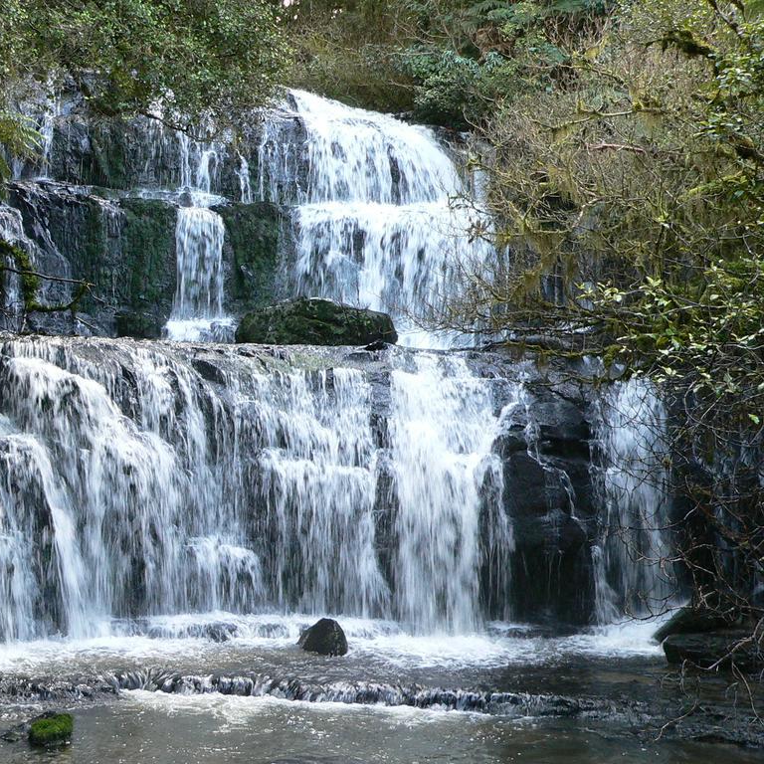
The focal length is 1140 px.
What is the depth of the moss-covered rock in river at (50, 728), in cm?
872.7
